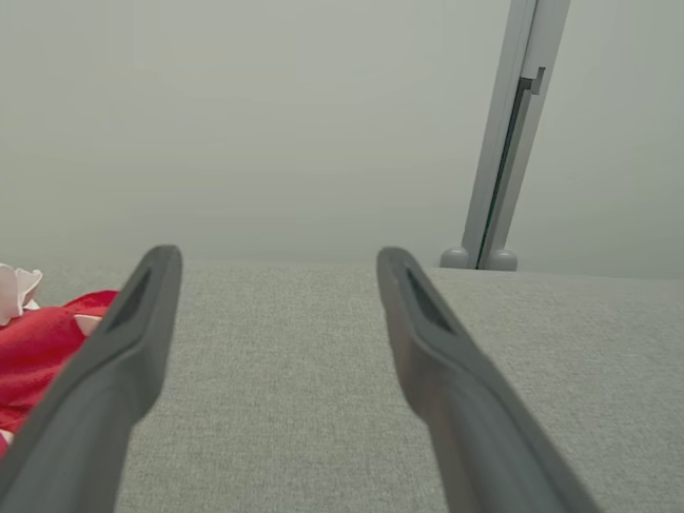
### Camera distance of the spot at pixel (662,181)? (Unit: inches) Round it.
29

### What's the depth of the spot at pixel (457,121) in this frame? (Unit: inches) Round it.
27

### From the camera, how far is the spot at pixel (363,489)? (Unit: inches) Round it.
10

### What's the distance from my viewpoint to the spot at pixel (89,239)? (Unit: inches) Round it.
29

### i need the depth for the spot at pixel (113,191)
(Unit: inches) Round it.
28

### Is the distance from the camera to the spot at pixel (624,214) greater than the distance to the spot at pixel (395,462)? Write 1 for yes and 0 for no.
1

